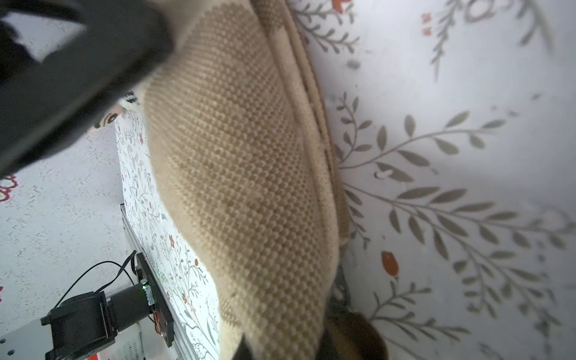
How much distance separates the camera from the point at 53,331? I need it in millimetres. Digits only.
287
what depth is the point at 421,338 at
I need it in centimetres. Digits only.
7.9
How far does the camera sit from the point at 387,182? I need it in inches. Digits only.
3.1
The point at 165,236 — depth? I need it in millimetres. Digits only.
310
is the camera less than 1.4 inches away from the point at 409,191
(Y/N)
N
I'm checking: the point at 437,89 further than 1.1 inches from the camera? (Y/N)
Y
